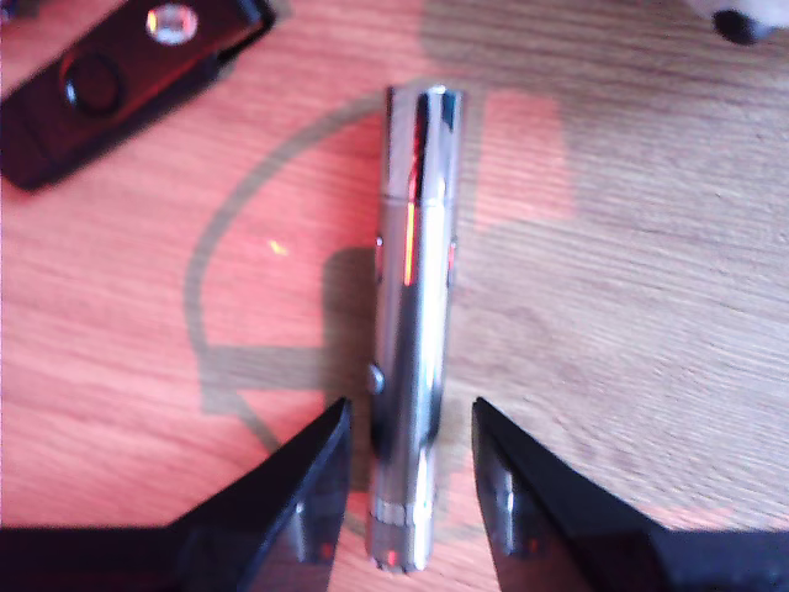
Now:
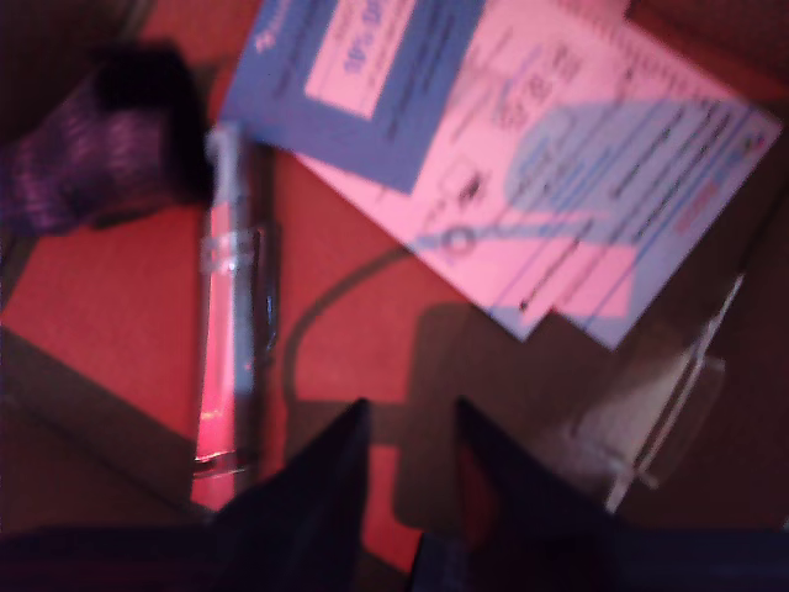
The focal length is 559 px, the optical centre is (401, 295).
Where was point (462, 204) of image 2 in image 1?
out of view
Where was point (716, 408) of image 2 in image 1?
out of view
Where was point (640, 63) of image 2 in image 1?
out of view
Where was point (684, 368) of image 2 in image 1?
out of view
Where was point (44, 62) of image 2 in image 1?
out of view
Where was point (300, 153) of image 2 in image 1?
out of view
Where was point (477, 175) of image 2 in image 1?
out of view
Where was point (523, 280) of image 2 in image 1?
out of view
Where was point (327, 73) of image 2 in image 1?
out of view
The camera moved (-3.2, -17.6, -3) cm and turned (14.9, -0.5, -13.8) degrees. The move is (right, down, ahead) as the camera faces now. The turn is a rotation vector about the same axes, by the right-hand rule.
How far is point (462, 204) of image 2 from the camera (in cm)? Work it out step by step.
Match in image 1: out of view, so can't triangulate
Estimated depth: about 16.9 cm
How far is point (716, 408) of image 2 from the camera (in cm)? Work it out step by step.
Match in image 1: out of view, so can't triangulate
Estimated depth: about 16.0 cm
